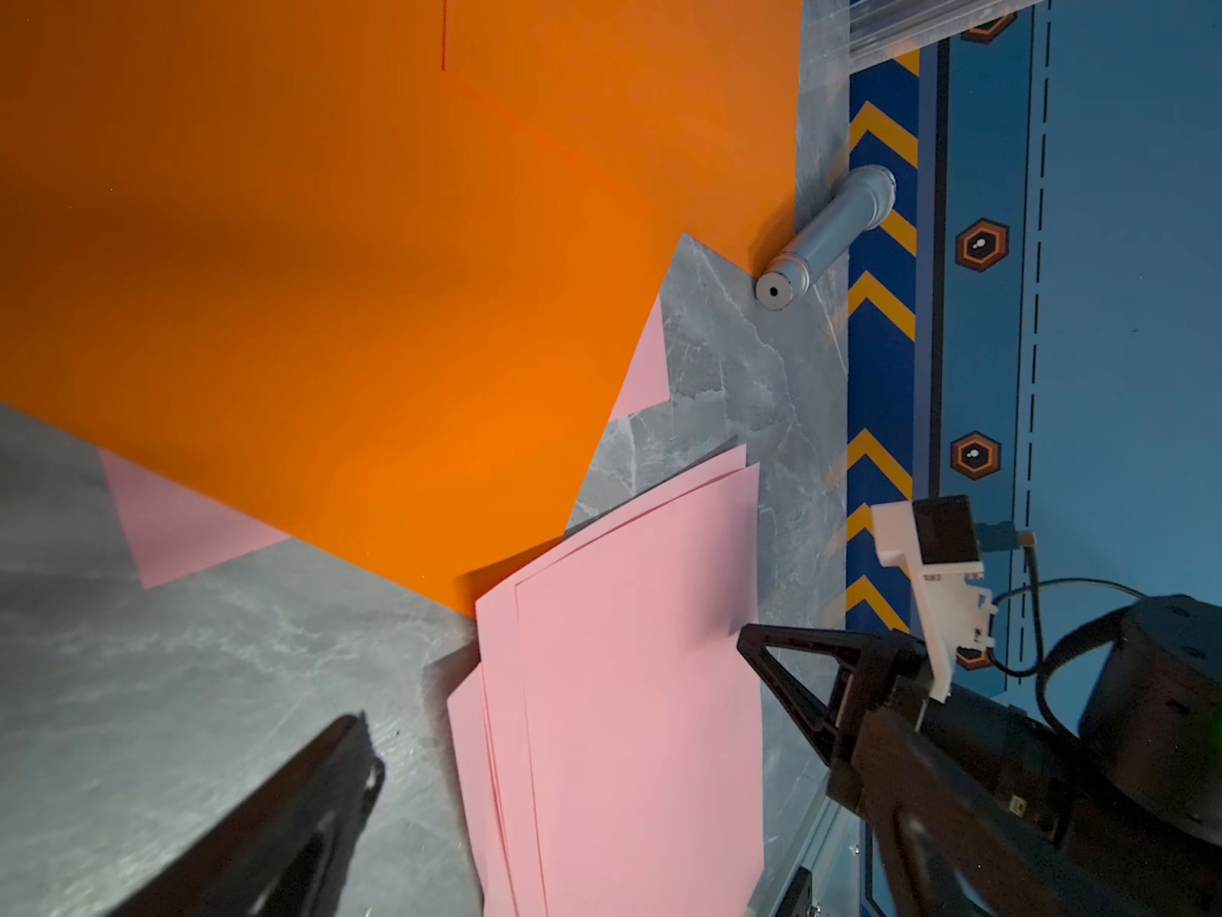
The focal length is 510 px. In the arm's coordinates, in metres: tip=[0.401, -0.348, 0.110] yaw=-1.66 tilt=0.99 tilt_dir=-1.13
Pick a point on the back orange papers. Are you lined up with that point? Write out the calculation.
Back orange papers: pixel (379, 277)
Going straight down, the gripper lands at: (375, 630)
Offset right in the image ~ 0.002 m
Offset up in the image ~ 0.095 m
Image right, in the arm's axes = (cos(yaw), sin(yaw)) = (cos(-1.66), sin(-1.66)) = (-0.089, -0.996)
Image up, in the arm's axes = (-sin(yaw), cos(yaw)) = (0.996, -0.089)
Move = offset right * image right + offset up * image up = 0.002 * (-0.089, -0.996) + 0.095 * (0.996, -0.089) = (0.094, -0.010) m
Target = tip + move = (0.401, -0.348) + (0.094, -0.010) = (0.495, -0.358) m
Distance to move = sqrt(0.094**2 + (-0.010)**2) = 0.095 m
Lined up (within 0.02 m)? 0.095 >= 0.02, so no
